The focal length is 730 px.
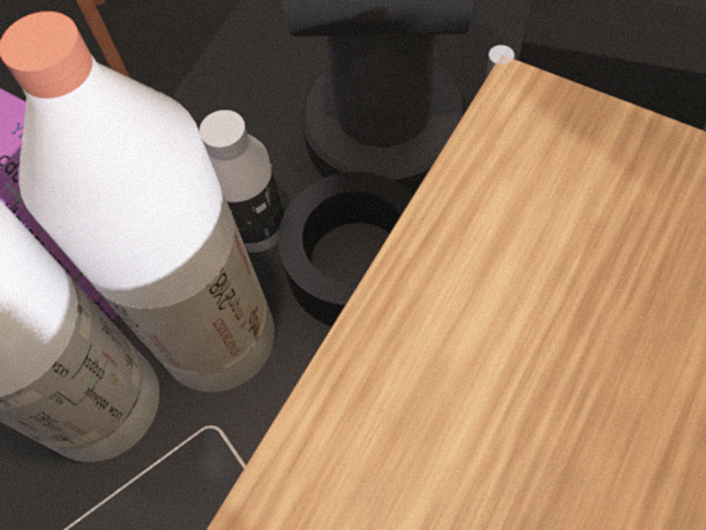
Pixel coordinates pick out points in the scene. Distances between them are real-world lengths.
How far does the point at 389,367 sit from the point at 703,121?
15.47 inches

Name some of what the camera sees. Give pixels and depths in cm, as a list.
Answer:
- bottle (137, 207): 32.7 cm

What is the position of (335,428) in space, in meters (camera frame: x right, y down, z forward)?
(-0.007, 0.065, 0.292)

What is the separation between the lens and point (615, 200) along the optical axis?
332 millimetres

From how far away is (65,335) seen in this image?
0.39 meters

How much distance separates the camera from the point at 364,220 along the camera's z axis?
591mm

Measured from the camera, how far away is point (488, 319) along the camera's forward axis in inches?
12.19

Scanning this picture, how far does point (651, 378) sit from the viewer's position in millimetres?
294

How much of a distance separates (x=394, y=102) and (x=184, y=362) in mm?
237

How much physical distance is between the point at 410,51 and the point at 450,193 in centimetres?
19.4

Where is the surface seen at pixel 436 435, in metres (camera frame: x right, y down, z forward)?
(0.033, 0.067, 0.289)

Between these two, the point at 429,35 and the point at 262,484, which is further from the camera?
the point at 429,35

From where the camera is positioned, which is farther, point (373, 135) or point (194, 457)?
point (373, 135)

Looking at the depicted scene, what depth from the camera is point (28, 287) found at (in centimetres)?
34.9

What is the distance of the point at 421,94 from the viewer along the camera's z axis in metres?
0.55

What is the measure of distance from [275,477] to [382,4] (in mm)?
286

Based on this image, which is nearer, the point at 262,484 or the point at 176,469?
the point at 262,484

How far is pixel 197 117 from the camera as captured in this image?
654 millimetres
